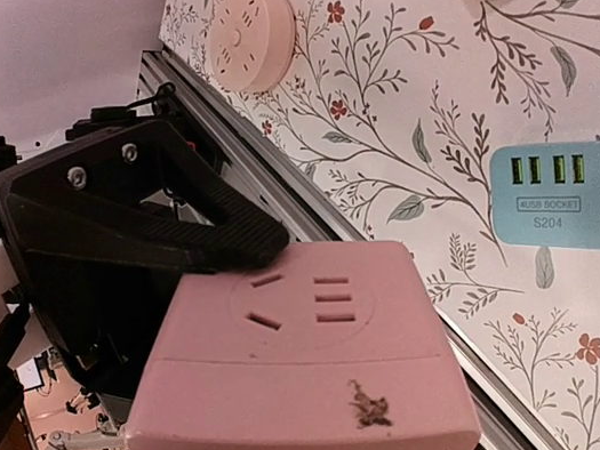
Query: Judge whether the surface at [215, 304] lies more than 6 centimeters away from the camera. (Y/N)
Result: Y.
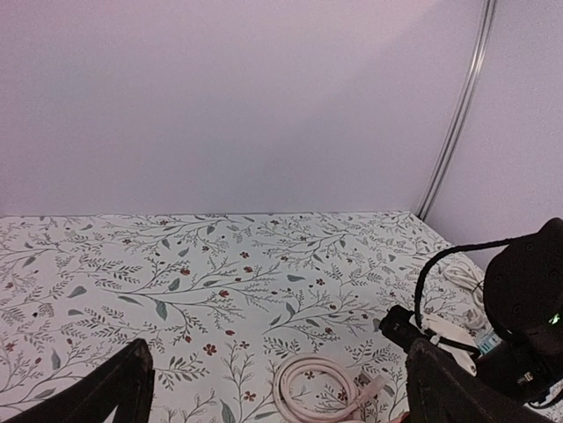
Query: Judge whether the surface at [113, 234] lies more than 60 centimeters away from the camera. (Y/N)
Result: N.
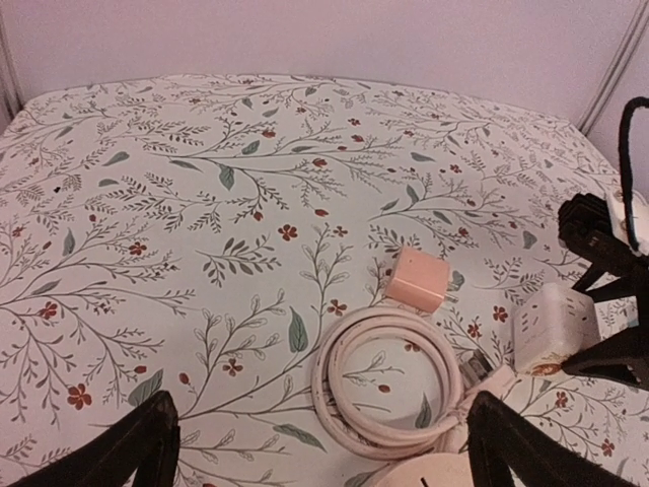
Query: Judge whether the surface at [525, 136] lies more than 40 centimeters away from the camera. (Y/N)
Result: Y.
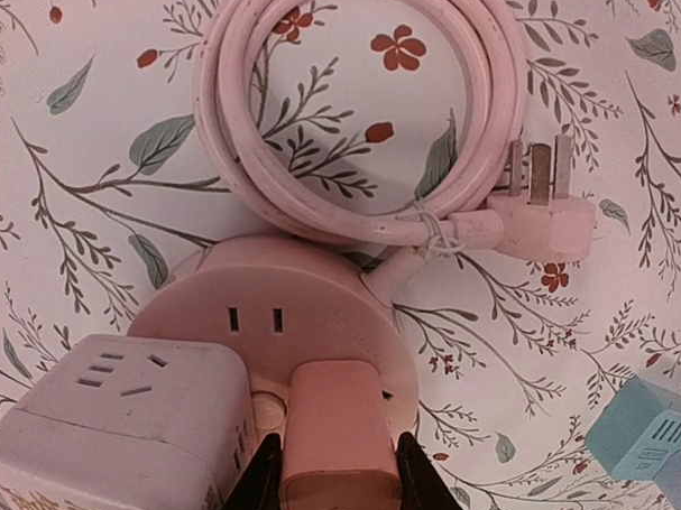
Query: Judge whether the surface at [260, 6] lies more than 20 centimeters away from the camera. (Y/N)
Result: N.
